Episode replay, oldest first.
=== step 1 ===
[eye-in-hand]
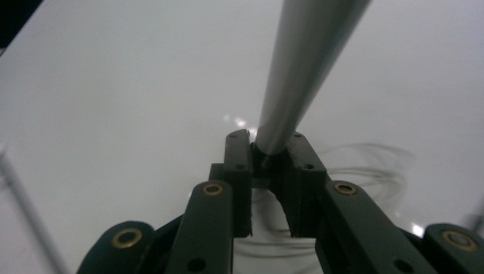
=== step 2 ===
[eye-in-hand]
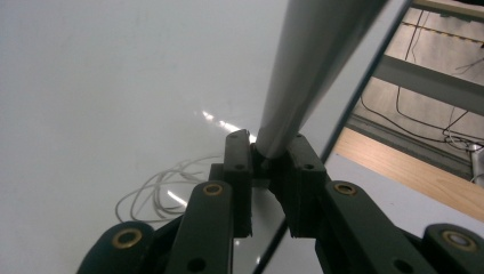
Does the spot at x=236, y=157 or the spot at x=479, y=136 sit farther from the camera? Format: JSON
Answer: {"answer": "spot at x=479, y=136"}
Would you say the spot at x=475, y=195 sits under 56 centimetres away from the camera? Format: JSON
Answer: {"answer": true}
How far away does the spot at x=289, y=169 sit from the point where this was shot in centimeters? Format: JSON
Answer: {"answer_cm": 8.7}
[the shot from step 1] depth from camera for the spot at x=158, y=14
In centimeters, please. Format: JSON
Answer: {"answer_cm": 18.8}
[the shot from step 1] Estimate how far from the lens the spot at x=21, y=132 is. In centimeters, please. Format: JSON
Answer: {"answer_cm": 20.7}
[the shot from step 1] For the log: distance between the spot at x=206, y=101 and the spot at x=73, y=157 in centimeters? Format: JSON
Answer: {"answer_cm": 11.0}
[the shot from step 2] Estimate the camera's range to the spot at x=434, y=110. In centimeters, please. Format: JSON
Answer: {"answer_cm": 180.0}
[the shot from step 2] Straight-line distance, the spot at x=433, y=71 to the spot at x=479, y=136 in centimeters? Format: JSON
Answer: {"answer_cm": 65.9}
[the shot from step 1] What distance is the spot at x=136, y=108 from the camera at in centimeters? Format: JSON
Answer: {"answer_cm": 17.2}
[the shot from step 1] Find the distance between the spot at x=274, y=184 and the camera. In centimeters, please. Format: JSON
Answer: {"answer_cm": 10.5}
